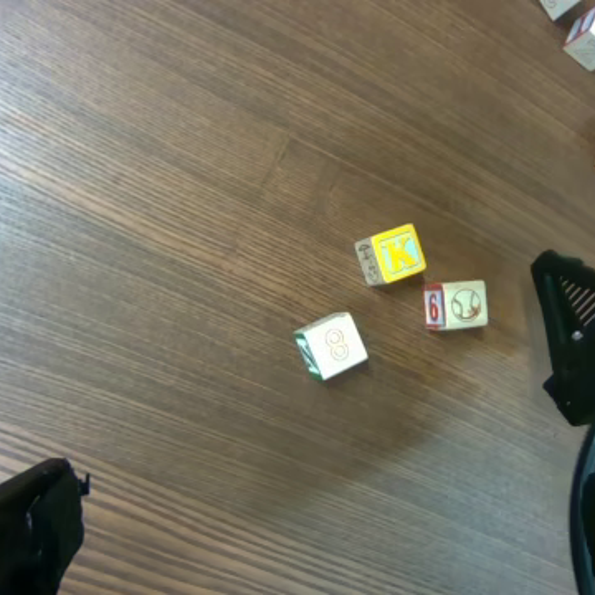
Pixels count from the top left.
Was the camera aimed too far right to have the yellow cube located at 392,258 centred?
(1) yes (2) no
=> 2
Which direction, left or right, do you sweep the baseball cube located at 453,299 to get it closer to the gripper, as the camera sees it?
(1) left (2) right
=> 1
